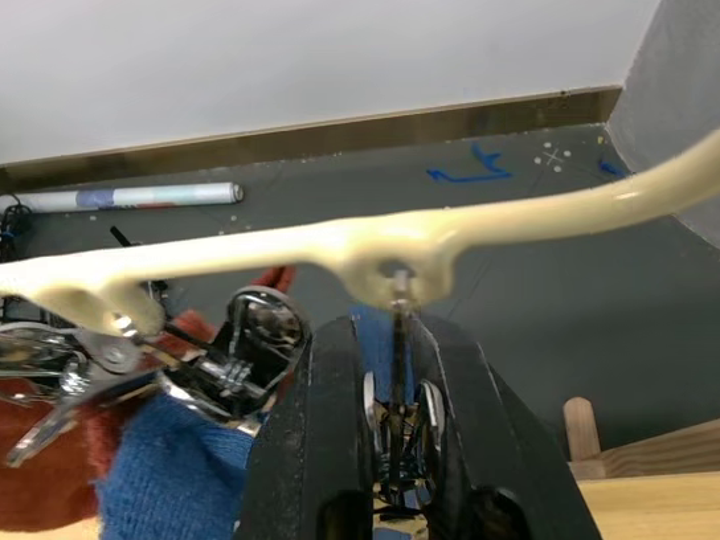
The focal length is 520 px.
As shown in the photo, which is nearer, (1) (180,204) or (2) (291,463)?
(2) (291,463)

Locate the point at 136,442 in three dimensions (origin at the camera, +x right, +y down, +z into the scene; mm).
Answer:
(-49, 38, 111)

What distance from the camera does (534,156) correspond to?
1052 millimetres

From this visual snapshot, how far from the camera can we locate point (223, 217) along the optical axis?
1.11m

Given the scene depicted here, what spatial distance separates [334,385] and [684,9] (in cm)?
97.8

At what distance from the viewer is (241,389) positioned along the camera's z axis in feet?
0.34

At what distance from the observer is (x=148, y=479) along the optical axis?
109 millimetres

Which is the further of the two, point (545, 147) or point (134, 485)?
point (545, 147)

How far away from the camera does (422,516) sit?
0.248 feet

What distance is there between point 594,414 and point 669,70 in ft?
1.87

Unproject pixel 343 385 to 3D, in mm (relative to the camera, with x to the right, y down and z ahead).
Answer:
(-2, 16, 71)

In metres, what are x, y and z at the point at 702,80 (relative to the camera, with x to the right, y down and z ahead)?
(0.519, -0.288, 0.805)

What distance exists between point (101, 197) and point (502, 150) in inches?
35.12

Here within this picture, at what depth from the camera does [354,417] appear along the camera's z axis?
6.6 centimetres

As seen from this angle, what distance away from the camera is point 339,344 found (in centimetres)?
8.0

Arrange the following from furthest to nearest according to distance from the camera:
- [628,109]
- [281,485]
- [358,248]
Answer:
[628,109], [358,248], [281,485]

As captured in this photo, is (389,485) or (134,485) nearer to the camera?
(389,485)

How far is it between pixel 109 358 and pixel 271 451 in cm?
6.4

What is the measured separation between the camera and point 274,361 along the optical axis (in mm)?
103

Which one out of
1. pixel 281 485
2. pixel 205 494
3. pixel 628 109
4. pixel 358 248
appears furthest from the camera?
pixel 628 109

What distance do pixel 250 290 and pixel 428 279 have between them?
31 mm

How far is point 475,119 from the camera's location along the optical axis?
3.452 ft

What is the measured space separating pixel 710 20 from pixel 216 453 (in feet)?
3.07
